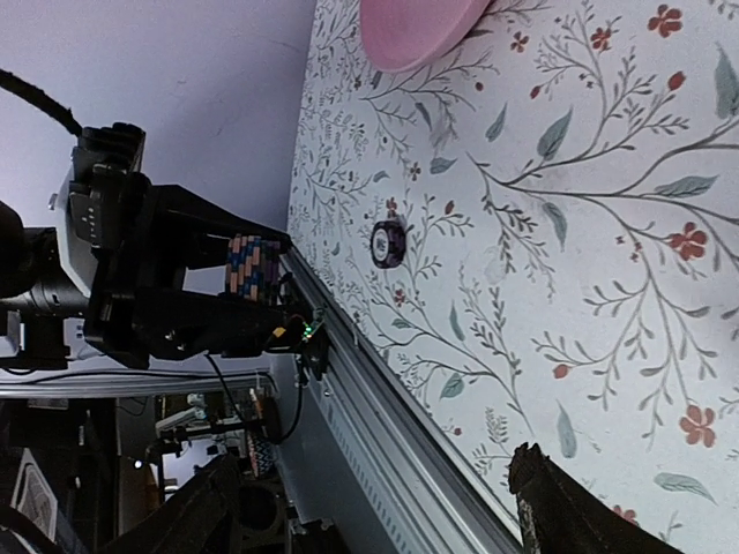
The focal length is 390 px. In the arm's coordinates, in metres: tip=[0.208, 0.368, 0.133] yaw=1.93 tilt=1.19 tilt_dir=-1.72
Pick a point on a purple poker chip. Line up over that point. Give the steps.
Purple poker chip: at (388, 233)
Where the gripper would land: (626, 390)
Offset right in the image ≈ -0.192 m
Offset up in the image ≈ 0.091 m
Image right, in the arm's axes = (cos(yaw), sin(yaw)) = (cos(1.93), sin(1.93)) = (-0.352, 0.936)
Image up, in the arm's axes = (-sin(yaw), cos(yaw)) = (-0.936, -0.352)
Move = offset right × image right + offset up × image up = -0.192 × (-0.352, 0.936) + 0.091 × (-0.936, -0.352) = (-0.018, -0.212) m
New position = tip + move = (0.208, 0.368) + (-0.018, -0.212) = (0.190, 0.156) m
Distance to move = √((-0.018)² + (-0.212)²) = 0.213 m
Lined up before moving (within 0.02 m)? 0.213 ≥ 0.02, so no
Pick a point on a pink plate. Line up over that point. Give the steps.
Pink plate: at (407, 34)
Where the gripper would land: (626, 390)
Offset right in the image ≈ -0.157 m
Offset up in the image ≈ 0.260 m
Image right, in the arm's axes = (cos(yaw), sin(yaw)) = (cos(1.93), sin(1.93)) = (-0.352, 0.936)
Image up, in the arm's axes = (-sin(yaw), cos(yaw)) = (-0.936, -0.352)
Move = offset right × image right + offset up × image up = -0.157 × (-0.352, 0.936) + 0.260 × (-0.936, -0.352) = (-0.188, -0.238) m
New position = tip + move = (0.208, 0.368) + (-0.188, -0.238) = (0.020, 0.130) m
Distance to move = √((-0.188)² + (-0.238)²) = 0.303 m
Lined up before moving (within 0.02 m)? 0.303 ≥ 0.02, so no
